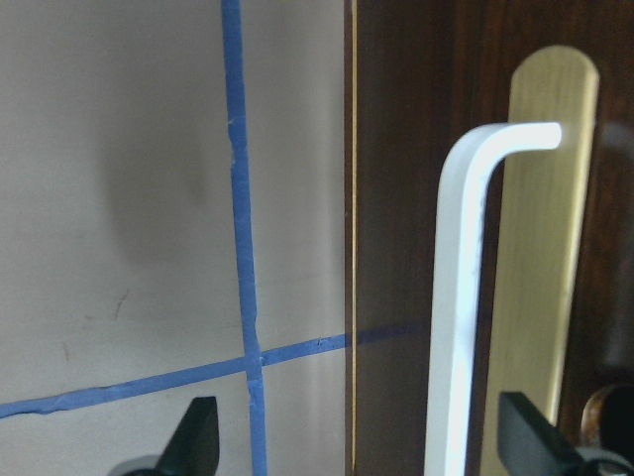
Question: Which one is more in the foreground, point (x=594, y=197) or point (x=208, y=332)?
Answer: Point (x=594, y=197).

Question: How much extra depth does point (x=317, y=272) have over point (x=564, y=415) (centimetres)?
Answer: 15.3 centimeters.

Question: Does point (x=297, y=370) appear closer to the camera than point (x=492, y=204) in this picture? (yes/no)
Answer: No.

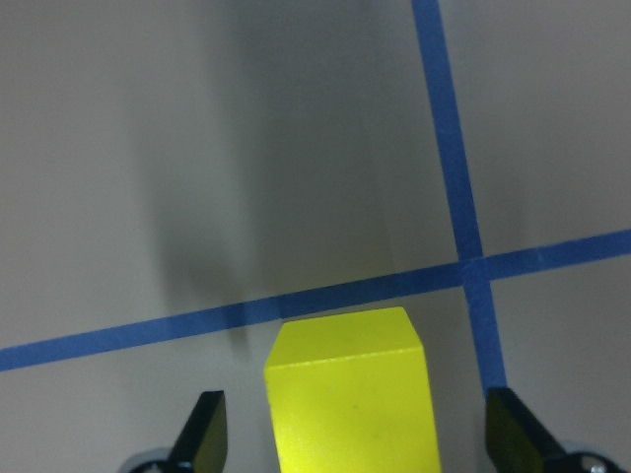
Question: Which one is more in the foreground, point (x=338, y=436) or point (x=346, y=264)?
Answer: Point (x=338, y=436).

